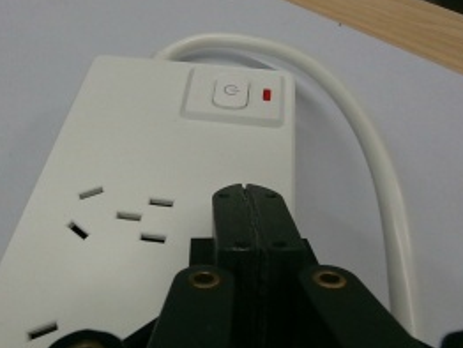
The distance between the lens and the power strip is 14.0 centimeters.
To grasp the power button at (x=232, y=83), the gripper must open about 1.3 centimeters.
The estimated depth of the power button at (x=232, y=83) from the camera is 15.0 centimeters.
